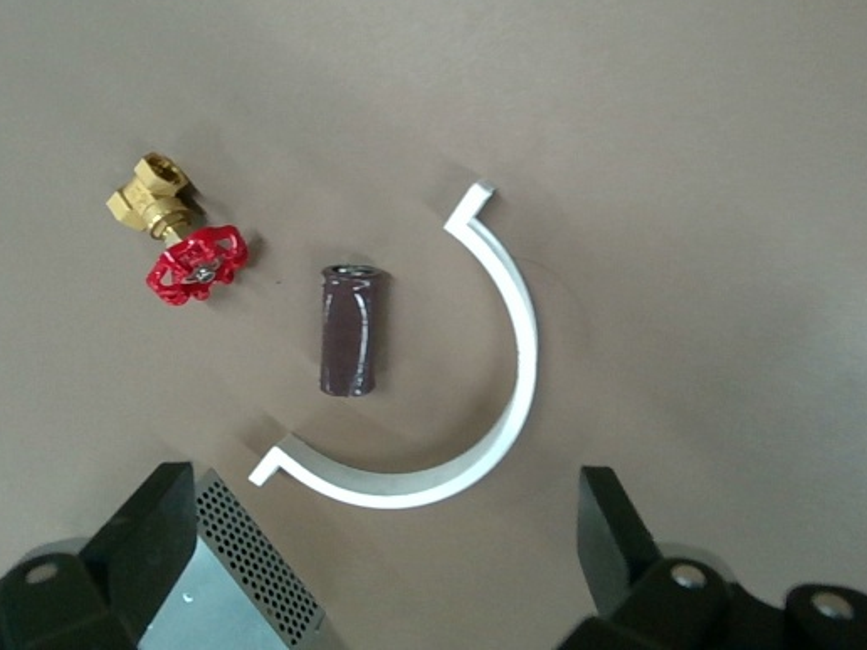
Prompt: Panning a tight window horizontally from the white curved bracket toward the electrolytic capacitor: is that a pan to the left or right?
Response: left

Prompt: If the photo is trimmed a little at a time from the top, which of the white curved bracket or the electrolytic capacitor gets cut off first?
Response: the electrolytic capacitor

Prompt: When passing the brass valve over to the electrolytic capacitor, does the object travel rightward in the photo?
Response: yes

Prompt: Pushing the white curved bracket over toward the brass valve: right or left, camera view?
Response: left

Prompt: Printing this photo line by line beginning at the top, would the white curved bracket start printing later than the electrolytic capacitor?
Response: yes

